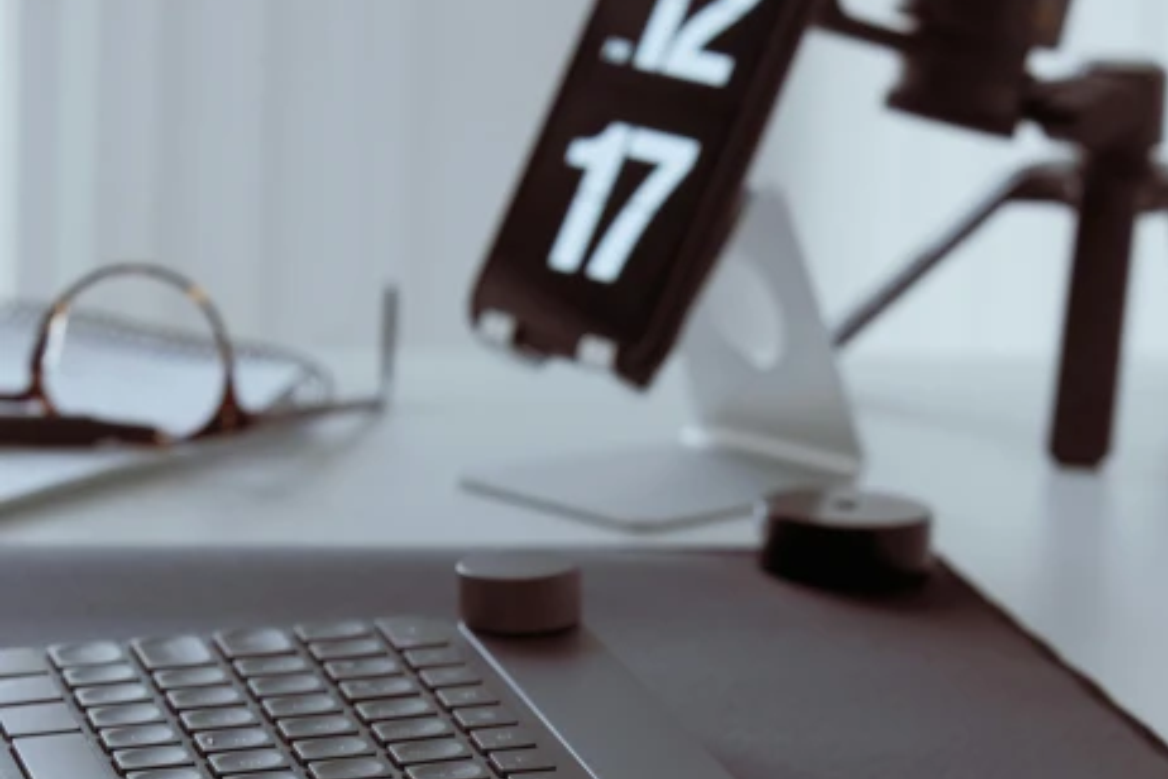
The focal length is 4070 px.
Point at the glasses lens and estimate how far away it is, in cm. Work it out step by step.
Position in the image: (137, 355)
Endpoints: (54, 330), (223, 383)
Size in pixels = sqrt((223 - 54)^2 + (383 - 330)^2) = 177 px
Real size ≈ 5.4 cm
Depth = focal length * real size / size in pixels = 4070 * 5.4 / 177 = 124.2 cm
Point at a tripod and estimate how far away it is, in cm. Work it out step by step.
Position in the image: (1103, 241)
Endpoints: (1088, 464), (1113, 64)
Size in pixels = sqrt((1113 - 1088)^2 + (464 - 64)^2) = 401 px
Real size ≈ 11.8 cm
Depth = focal length * real size / size in pixels = 4070 * 11.8 / 401 = 119.8 cm
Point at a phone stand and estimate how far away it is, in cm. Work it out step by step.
Position in the image: (729, 398)
Endpoints: (597, 524), (815, 307)
Size in pixels = sqrt((815 - 597)^2 + (524 - 307)^2) = 308 px
Real size ≈ 8.9 cm
Depth = focal length * real size / size in pixels = 4070 * 8.9 / 308 = 117.6 cm
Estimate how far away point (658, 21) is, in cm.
115.1
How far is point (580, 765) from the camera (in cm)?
86.1
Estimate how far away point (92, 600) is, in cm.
99.2
